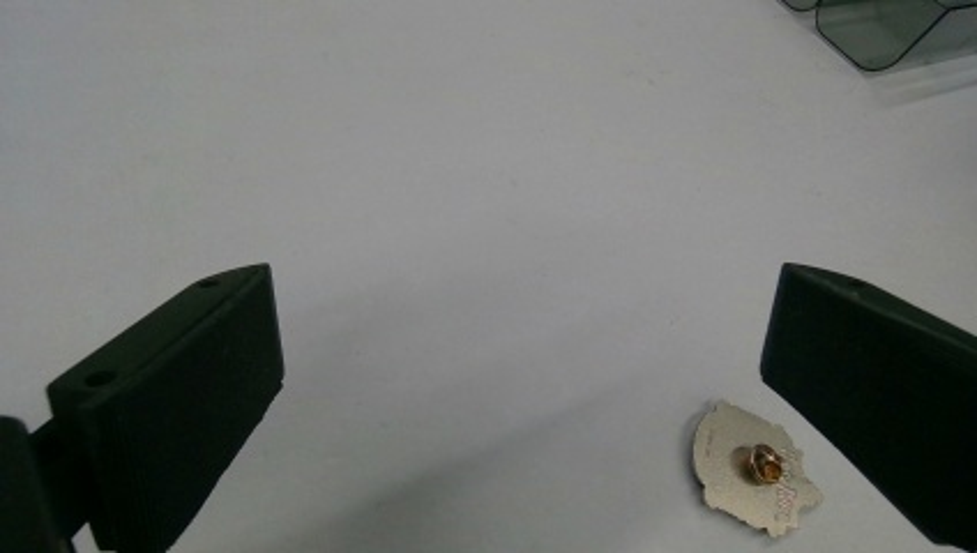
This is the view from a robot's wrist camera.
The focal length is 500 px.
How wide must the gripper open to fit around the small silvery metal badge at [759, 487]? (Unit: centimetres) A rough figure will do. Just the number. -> 4
